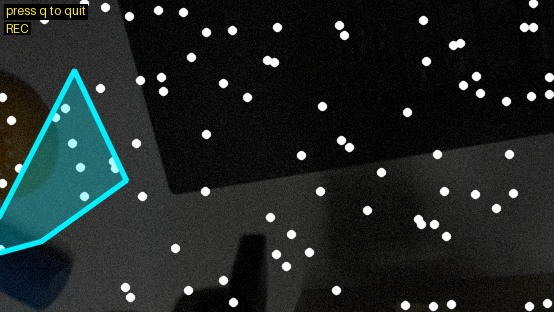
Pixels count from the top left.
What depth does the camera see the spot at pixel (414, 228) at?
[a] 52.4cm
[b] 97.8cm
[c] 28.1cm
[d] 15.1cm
[c]
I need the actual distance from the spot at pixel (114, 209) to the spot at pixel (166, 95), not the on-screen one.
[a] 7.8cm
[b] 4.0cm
[a]
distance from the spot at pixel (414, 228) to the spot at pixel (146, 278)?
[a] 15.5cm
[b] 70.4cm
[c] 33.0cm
[a]
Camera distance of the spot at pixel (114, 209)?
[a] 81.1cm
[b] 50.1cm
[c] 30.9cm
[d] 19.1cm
[c]
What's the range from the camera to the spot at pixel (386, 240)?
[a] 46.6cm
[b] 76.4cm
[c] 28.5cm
[c]
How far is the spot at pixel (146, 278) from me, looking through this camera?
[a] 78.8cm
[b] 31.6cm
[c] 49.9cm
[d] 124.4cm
[b]
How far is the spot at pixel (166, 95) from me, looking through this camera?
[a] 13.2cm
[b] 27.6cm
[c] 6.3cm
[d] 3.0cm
[b]
